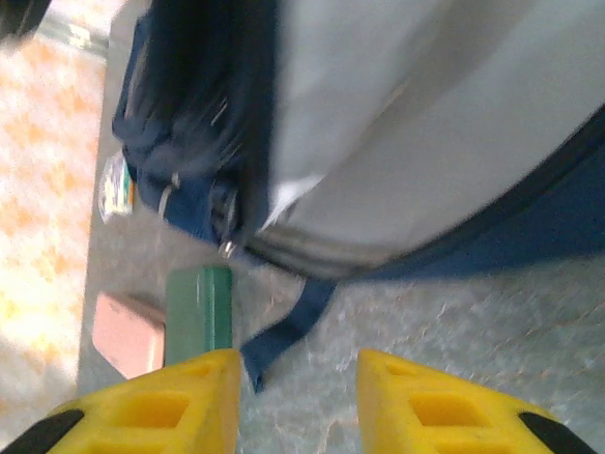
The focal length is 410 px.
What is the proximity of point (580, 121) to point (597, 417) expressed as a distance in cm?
11.7

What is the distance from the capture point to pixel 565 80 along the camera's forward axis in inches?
5.90

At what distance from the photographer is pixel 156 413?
0.073m

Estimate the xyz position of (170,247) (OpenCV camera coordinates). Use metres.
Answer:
(-0.143, 0.022, 0.437)

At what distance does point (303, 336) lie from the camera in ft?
0.922

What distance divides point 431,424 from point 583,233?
0.135 m

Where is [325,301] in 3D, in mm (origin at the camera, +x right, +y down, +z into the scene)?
(15, 49, 270)

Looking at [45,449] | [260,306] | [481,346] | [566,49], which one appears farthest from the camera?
[260,306]

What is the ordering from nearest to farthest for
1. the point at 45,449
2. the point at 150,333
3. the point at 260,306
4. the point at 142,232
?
the point at 45,449, the point at 260,306, the point at 150,333, the point at 142,232

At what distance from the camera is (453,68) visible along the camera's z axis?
172mm

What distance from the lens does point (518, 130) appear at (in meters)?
0.160

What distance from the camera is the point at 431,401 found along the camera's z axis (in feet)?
0.237

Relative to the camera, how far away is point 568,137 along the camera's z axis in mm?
147

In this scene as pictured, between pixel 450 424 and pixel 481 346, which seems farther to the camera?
pixel 481 346

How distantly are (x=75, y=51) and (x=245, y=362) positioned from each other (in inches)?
26.91

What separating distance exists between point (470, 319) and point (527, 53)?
0.404ft

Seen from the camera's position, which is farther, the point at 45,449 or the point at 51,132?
the point at 51,132

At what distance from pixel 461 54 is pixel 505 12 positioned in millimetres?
21

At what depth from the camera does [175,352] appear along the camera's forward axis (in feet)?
1.165

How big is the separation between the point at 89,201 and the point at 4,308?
21.1 cm

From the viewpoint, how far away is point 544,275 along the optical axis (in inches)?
7.13

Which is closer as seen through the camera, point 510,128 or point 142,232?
point 510,128

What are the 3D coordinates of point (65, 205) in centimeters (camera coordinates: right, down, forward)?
(-40.5, -3.6, 68.4)
